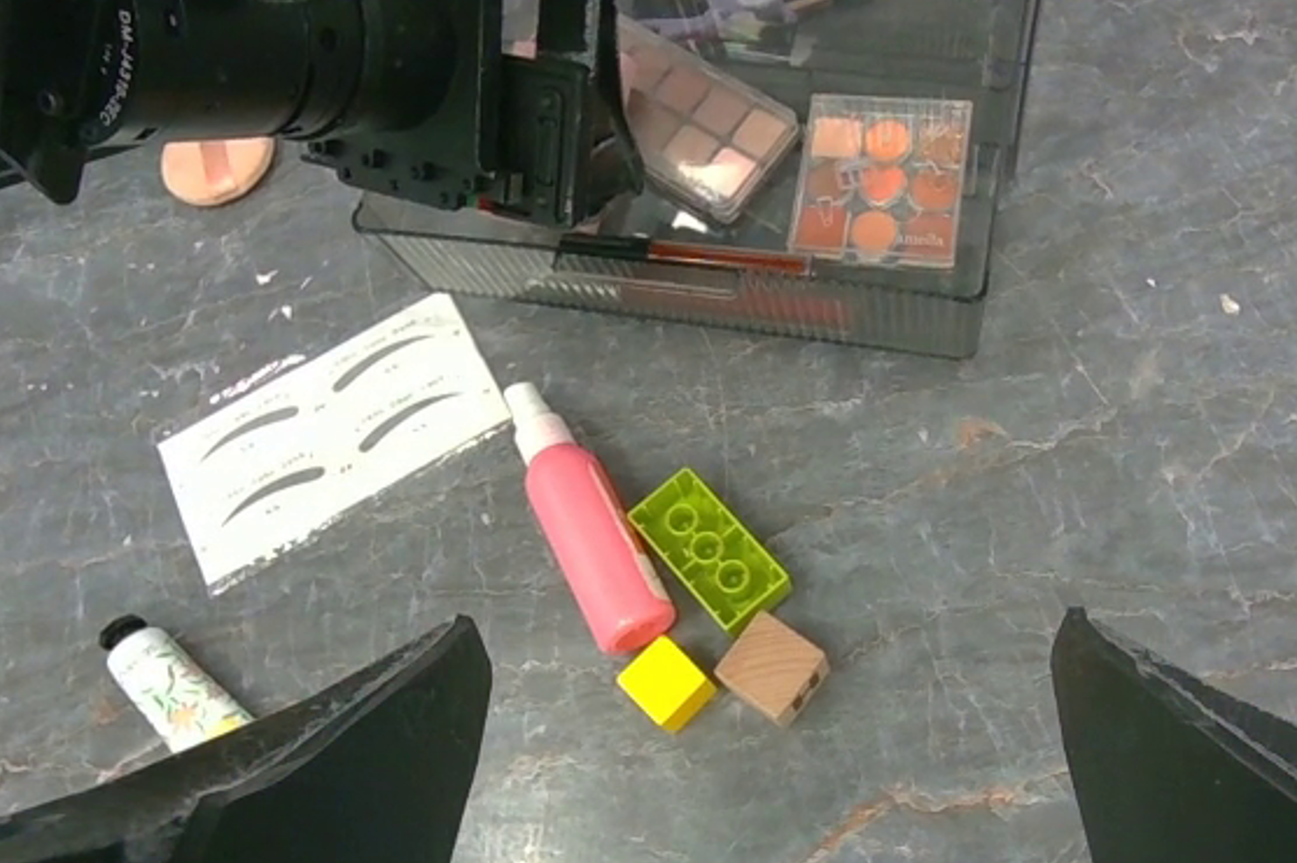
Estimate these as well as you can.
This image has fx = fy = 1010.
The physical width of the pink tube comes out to 3.1 centimetres.
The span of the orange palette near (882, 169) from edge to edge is 6.5 centimetres.
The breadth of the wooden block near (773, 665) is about 3.3 centimetres.
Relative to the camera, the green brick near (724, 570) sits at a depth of 39.4 centimetres.
